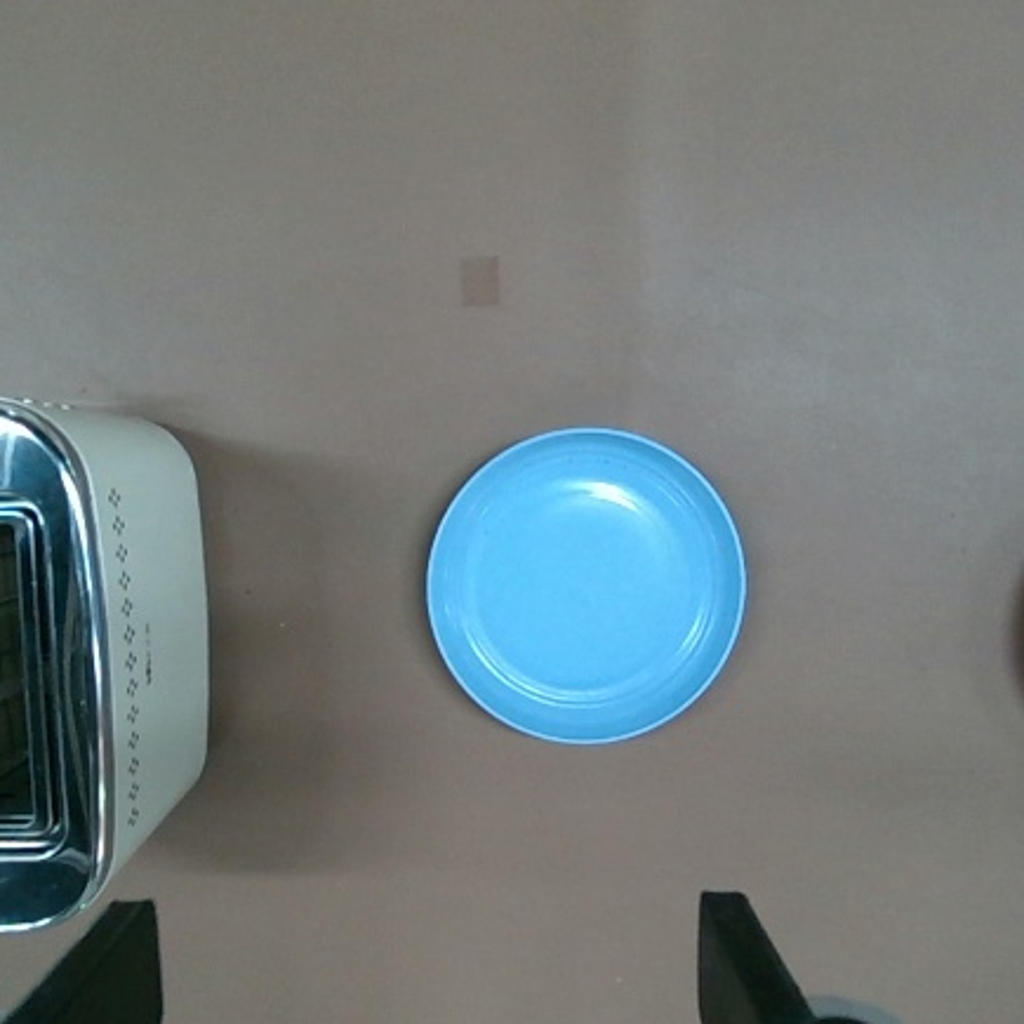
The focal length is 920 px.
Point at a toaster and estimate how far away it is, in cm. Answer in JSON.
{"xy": [38, 526], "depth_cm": 39.8}
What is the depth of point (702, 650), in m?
0.583
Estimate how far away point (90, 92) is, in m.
0.548
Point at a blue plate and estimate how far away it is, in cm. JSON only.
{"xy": [587, 573], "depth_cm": 58.4}
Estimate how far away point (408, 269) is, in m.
0.566
